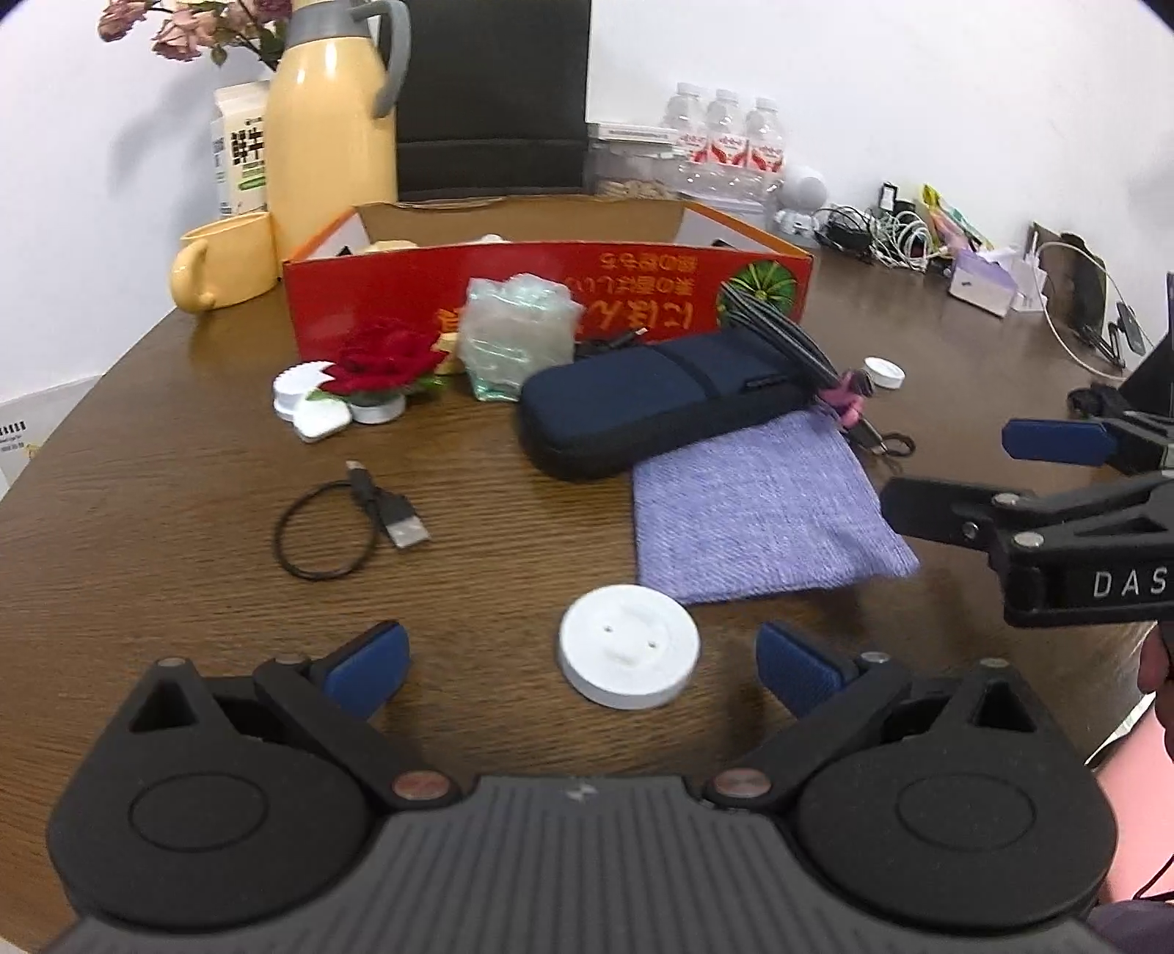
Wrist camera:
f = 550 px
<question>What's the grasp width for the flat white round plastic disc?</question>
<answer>42 millimetres</answer>
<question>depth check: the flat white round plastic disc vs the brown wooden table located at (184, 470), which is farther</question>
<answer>the brown wooden table</answer>
